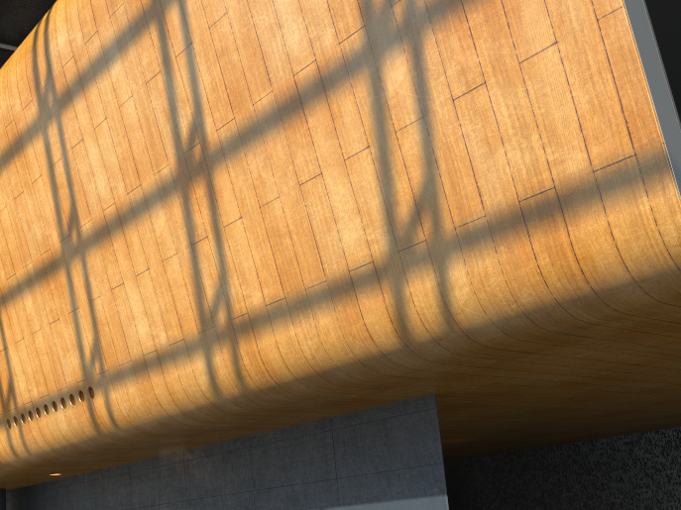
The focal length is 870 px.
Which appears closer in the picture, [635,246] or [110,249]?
[635,246]

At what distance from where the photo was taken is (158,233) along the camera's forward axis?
927cm

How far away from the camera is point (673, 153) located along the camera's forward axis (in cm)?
560

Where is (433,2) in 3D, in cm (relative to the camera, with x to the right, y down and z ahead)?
(65, -177, 658)

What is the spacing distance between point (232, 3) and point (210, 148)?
1.30m

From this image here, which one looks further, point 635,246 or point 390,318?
point 390,318

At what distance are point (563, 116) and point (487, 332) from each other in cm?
169

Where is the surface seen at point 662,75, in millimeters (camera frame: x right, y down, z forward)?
(1980, -1085, 5778)

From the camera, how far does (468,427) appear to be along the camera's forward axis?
41.8 feet

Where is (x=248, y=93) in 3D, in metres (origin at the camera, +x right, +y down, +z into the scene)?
(-0.83, -1.43, 8.04)

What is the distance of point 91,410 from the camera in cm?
1074

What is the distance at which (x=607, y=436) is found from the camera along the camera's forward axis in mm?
16855

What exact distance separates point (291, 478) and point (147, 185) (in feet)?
13.0

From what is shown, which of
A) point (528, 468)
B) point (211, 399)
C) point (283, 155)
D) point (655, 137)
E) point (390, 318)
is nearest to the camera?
point (655, 137)

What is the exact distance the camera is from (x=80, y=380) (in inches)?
427

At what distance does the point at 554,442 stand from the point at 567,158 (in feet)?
40.3

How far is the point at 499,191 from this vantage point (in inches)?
250

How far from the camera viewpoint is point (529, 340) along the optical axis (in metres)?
6.81

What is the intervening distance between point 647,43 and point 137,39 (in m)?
5.25

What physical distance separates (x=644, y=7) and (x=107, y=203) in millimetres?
6113

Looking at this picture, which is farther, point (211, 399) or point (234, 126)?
point (211, 399)

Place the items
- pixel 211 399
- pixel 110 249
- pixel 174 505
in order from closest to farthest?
1. pixel 211 399
2. pixel 110 249
3. pixel 174 505

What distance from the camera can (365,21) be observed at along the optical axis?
7033 millimetres
